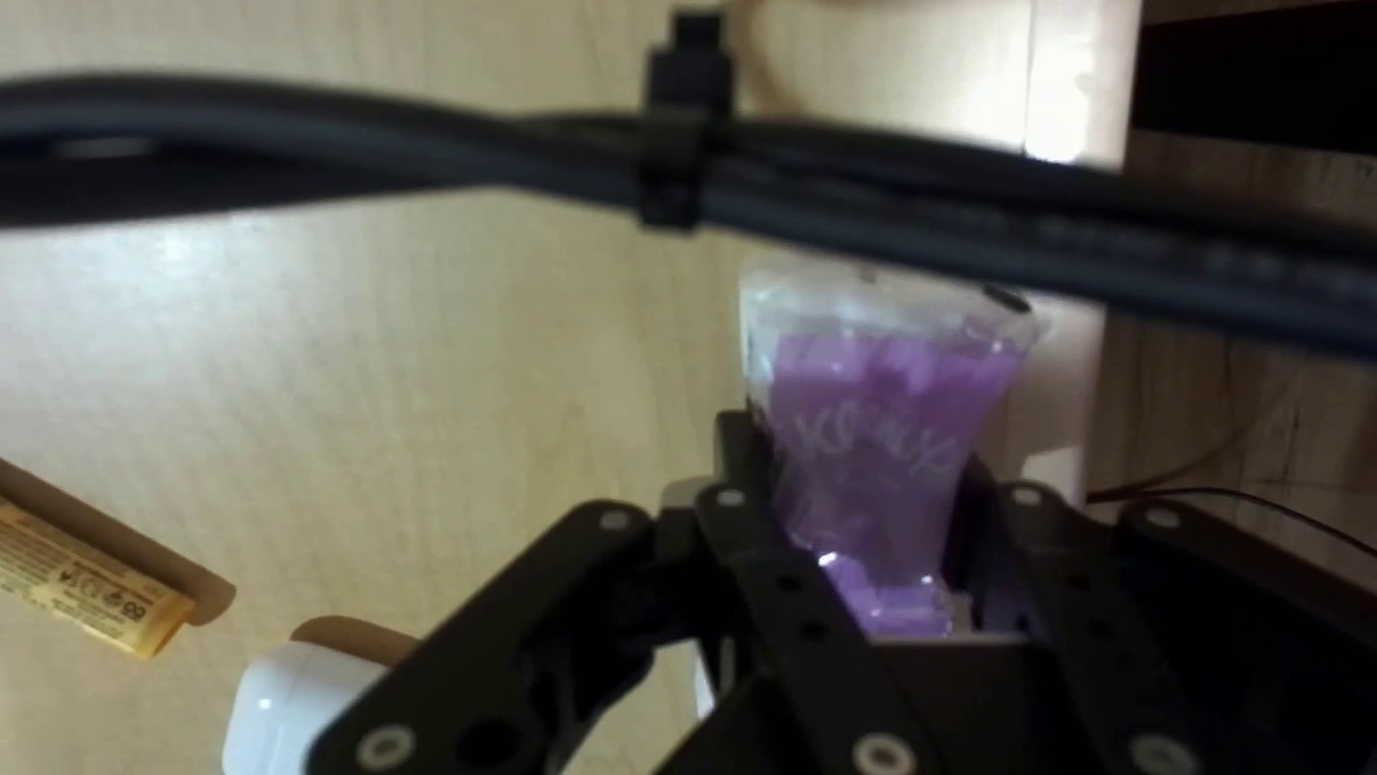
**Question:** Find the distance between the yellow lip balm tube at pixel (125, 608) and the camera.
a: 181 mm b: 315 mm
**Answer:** a

